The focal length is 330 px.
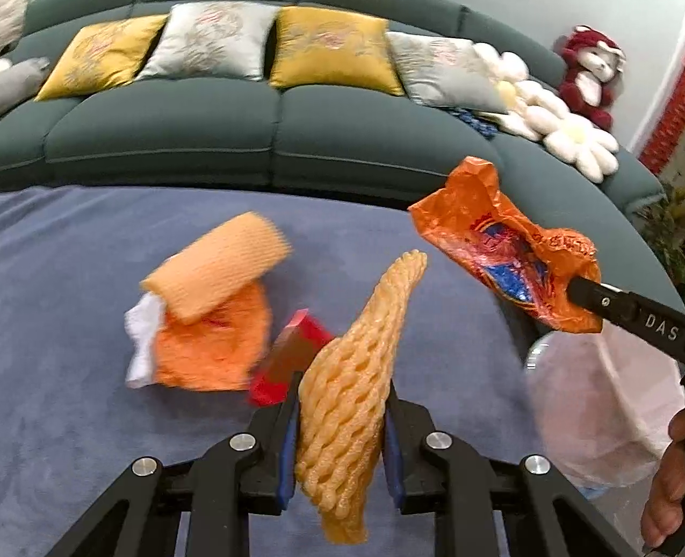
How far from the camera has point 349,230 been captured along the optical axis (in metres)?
0.423

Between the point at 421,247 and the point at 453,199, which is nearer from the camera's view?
the point at 453,199

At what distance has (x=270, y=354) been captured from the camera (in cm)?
25.0

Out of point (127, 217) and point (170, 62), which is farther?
point (170, 62)

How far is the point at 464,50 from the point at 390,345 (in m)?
1.393

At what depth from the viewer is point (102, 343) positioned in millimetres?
243

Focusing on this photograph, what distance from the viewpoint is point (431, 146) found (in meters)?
0.882

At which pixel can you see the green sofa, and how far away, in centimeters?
(167,133), 71.4 centimeters

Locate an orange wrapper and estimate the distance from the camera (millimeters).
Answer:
(215, 353), 238 millimeters

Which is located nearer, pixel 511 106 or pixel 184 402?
pixel 184 402

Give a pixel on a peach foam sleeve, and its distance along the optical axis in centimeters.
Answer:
(218, 264), 25.6 centimeters

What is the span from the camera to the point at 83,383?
0.699 ft

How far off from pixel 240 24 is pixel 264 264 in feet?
3.503

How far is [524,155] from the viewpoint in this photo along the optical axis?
99.3 cm

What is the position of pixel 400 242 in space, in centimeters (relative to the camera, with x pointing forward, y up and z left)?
(42.8, 4.7, -7.6)

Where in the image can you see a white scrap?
(143,340)

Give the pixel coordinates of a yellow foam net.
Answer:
[355,391]

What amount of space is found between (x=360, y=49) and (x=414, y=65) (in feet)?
0.667

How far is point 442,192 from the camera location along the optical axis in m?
0.199

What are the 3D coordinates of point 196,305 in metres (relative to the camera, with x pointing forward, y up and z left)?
(0.230, -0.019, 0.109)

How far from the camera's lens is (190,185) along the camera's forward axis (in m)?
0.838

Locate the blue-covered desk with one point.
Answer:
(43,375)

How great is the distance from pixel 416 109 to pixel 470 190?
3.000ft
